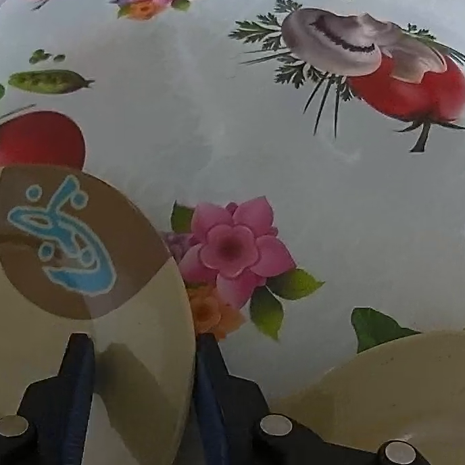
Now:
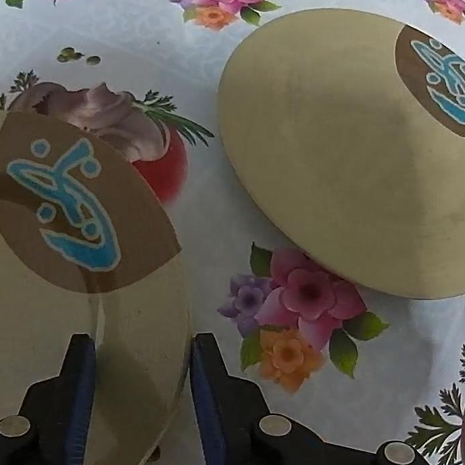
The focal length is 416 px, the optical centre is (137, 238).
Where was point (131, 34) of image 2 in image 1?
hidden
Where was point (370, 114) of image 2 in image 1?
out of view
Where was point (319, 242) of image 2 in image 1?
out of view
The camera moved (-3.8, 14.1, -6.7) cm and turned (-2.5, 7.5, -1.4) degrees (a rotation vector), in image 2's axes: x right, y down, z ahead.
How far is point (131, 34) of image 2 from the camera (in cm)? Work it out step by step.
In image 1: hidden, so can't triangulate
Depth ≈ 20.5 cm
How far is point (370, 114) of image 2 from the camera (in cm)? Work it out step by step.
In image 1: out of view, so can't triangulate
Depth ≈ 15.7 cm
